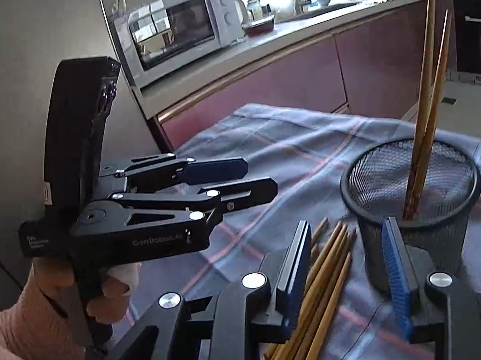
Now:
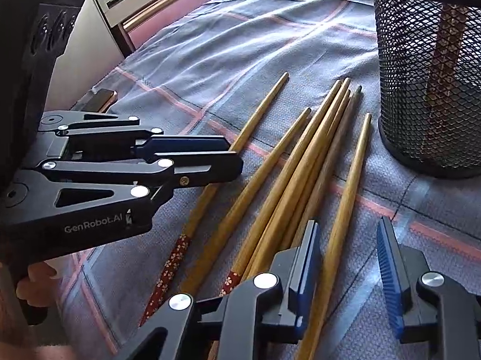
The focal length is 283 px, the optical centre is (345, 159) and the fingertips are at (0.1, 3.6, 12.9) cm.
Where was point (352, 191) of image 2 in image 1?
[335, 300]
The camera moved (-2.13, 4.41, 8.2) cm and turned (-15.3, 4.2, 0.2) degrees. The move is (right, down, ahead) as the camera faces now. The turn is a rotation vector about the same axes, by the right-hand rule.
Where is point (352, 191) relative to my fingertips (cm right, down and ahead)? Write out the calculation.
In image 1: (335, 300)
Lens distortion: too large to triangulate
Depth ≈ 13.9 cm
Right of the camera = (x - centre x) × depth / focal length = (352 - 345) × 13.9 / 283 = 0.3 cm
Down from the camera = (y - centre y) × depth / focal length = (191 - 159) × 13.9 / 283 = 1.6 cm
Offset = (right, down, depth) - fingertips = (0.3, 1.6, 13.9) - (0.1, 3.6, 12.9) = (0.2, -2.0, 1.0) cm
Would closing now pinch that exact spot? maybe
